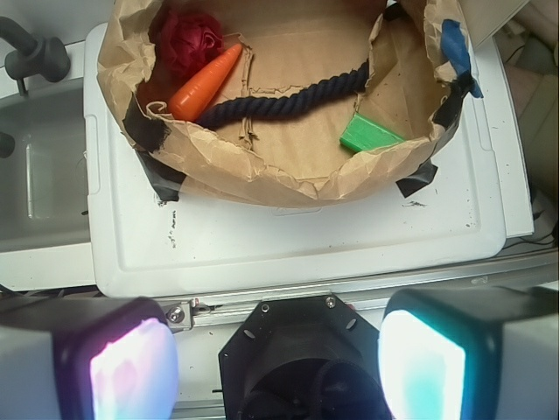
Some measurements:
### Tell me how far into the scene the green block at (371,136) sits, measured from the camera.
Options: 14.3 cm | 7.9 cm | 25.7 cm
25.7 cm

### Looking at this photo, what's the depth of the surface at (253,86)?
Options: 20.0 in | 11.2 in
11.2 in

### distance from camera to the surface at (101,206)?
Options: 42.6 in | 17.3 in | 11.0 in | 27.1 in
11.0 in

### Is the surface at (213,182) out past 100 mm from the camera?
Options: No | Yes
Yes

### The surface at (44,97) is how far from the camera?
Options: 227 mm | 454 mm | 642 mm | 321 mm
321 mm

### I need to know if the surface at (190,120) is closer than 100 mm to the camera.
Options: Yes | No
No

